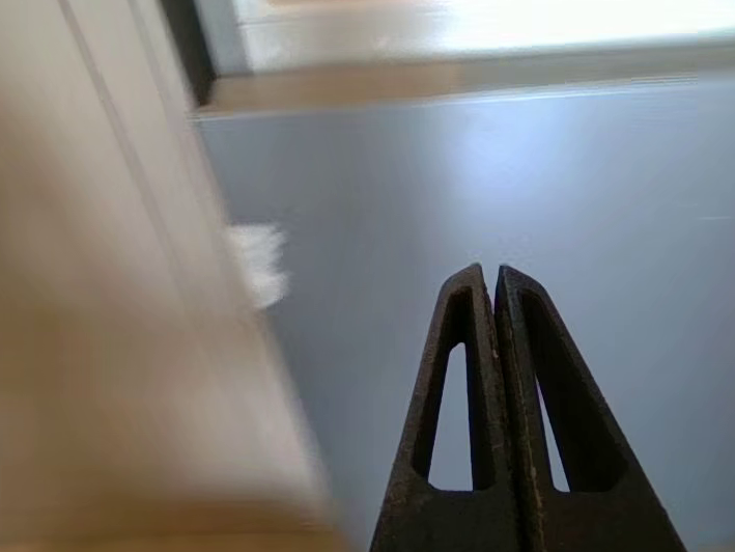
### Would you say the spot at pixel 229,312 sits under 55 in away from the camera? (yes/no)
yes

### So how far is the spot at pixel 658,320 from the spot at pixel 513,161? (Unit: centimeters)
approximately 22.9 cm

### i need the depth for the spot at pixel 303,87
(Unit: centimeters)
approximately 50.2 cm

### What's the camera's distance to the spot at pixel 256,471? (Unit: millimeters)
approximately 947 mm

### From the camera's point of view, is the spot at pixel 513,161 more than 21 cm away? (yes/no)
yes

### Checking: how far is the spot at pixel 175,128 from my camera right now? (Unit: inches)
approximately 23.4 in

